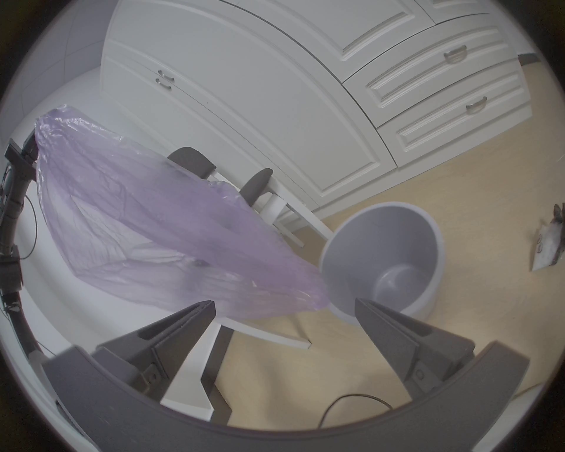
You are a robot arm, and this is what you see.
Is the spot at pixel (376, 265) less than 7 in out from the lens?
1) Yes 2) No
2) No
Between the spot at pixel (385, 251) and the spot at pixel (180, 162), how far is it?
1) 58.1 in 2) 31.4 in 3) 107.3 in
2) 31.4 in
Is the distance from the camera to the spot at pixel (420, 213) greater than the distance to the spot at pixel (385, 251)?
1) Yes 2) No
2) No
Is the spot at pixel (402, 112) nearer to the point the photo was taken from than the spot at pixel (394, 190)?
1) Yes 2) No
1) Yes
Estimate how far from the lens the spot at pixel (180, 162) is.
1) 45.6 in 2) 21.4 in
2) 21.4 in
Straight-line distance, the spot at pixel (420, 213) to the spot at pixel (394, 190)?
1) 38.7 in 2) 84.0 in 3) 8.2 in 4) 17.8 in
4) 17.8 in
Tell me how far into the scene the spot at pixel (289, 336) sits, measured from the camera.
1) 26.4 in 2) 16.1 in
2) 16.1 in
